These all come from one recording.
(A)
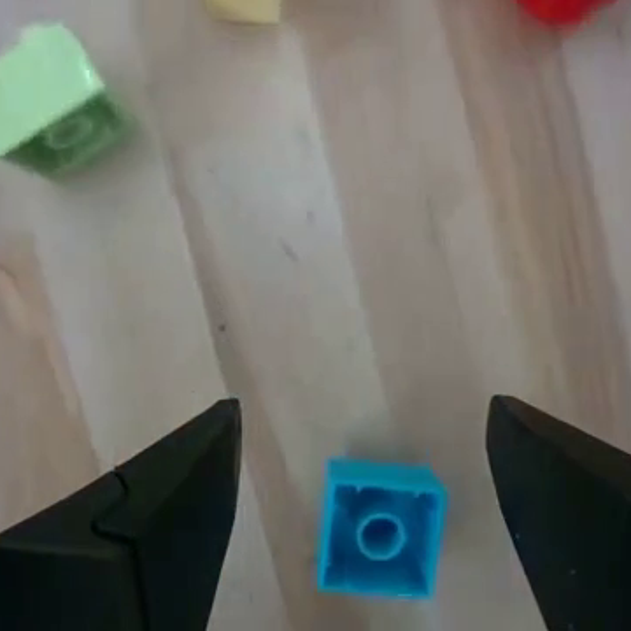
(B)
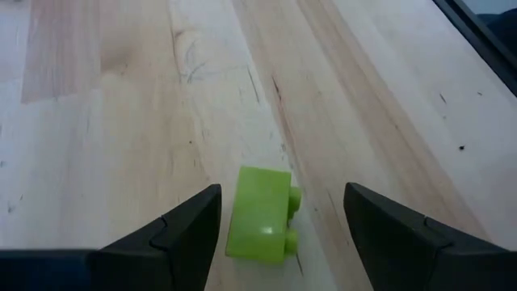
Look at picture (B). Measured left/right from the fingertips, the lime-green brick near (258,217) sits 1 centimeter to the left.
